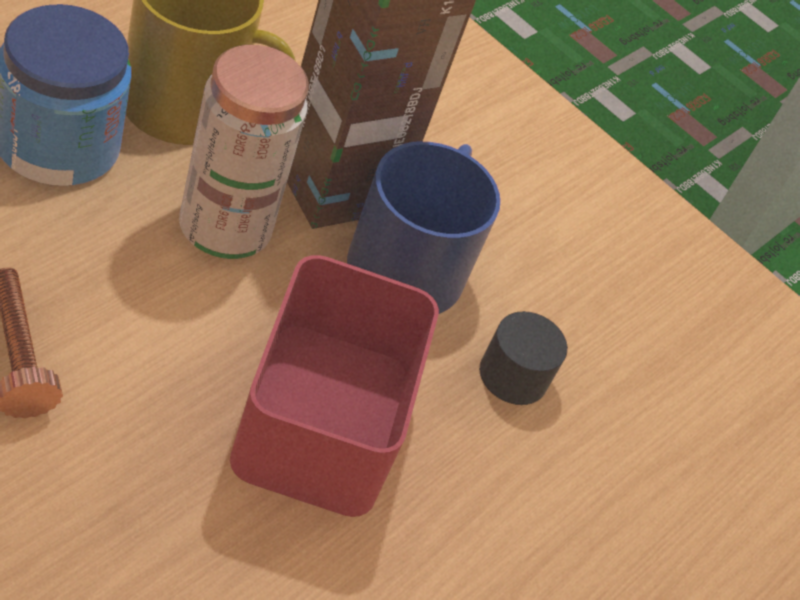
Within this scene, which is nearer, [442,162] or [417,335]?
[417,335]

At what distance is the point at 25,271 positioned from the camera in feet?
3.05

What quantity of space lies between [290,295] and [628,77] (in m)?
1.54

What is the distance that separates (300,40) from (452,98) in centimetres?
13.3

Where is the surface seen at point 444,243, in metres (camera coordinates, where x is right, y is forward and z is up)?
(0.029, 0.929, 0.037)

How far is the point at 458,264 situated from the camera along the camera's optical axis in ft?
3.13

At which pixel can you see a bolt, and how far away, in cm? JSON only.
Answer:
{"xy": [25, 378], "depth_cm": 83.3}

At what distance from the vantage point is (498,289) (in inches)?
40.46

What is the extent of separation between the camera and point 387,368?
952 mm

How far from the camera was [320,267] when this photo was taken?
0.91m

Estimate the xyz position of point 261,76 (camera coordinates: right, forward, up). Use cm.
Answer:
(-8.8, 88.6, 14.1)

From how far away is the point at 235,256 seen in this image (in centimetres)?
97.2

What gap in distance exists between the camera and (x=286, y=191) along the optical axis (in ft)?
3.40

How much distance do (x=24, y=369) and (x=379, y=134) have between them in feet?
0.95

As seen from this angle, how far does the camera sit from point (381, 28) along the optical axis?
0.88m

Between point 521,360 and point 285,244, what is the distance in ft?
0.63

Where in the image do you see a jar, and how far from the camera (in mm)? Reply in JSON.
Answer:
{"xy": [243, 150], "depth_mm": 892}

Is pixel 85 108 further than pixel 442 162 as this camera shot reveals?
No
